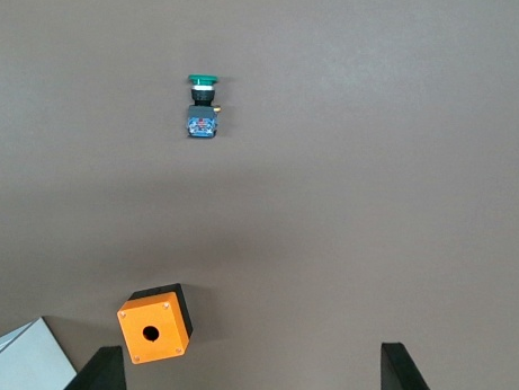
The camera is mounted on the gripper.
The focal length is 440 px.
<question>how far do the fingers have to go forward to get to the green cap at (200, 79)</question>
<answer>406 millimeters</answer>
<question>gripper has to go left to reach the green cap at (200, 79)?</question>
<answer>yes</answer>
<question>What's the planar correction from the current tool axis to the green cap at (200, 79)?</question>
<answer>left by 87 millimeters, up by 157 millimeters</answer>
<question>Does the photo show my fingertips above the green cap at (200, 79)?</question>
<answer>no</answer>
